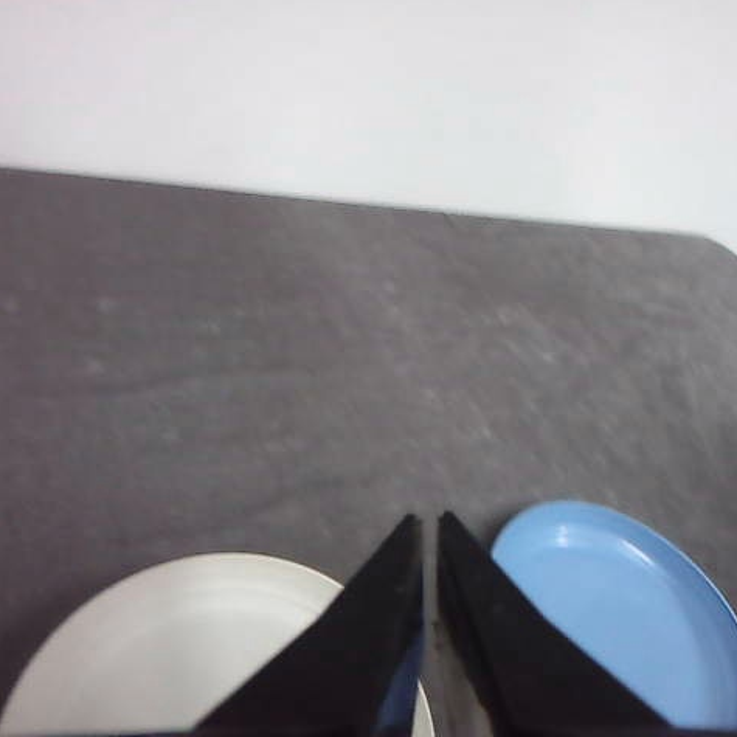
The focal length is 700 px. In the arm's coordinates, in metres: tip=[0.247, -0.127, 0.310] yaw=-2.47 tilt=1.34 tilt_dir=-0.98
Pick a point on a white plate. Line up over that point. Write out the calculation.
White plate: at (162, 644)
Spot straight below the gripper: below the image
Gap right in the image ≈ -0.061 m
Gap up in the image ≈ 0.143 m
Image right, in the arm's axes = (cos(yaw), sin(yaw)) = (cos(-2.47), sin(-2.47)) = (-0.783, -0.622)
Image up, in the arm's axes = (-sin(yaw), cos(yaw)) = (0.622, -0.783)
Move = gap right · image right + gap up · image up = -0.061 · (-0.783, -0.622) + 0.143 · (0.622, -0.783) = (0.137, -0.074) m
New position = tip + move = (0.247, -0.127) + (0.137, -0.074) = (0.384, -0.201) m
Distance to move = √(0.137² + (-0.074)²) = 0.156 m
Already lined up (within 0.02 m)? 0.156 ≥ 0.02, so no
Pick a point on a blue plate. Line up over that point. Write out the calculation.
Blue plate: at (610, 582)
Spot straight below the gripper: below the image
Gap right in the image ≈ 0.228 m
Gap up in the image ≈ 0.251 m
Image right, in the arm's axes = (cos(yaw), sin(yaw)) = (cos(-2.47), sin(-2.47)) = (-0.783, -0.622)
Image up, in the arm's axes = (-sin(yaw), cos(yaw)) = (0.622, -0.783)
Move = gap right · image right + gap up · image up = 0.228 · (-0.783, -0.622) + 0.251 · (0.622, -0.783) = (-0.022, -0.338) m
New position = tip + move = (0.247, -0.127) + (-0.022, -0.338) = (0.225, -0.465) m
Distance to move = √((-0.022)² + (-0.338)²) = 0.339 m
Already lined up (within 0.02 m)? 0.339 ≥ 0.02, so no
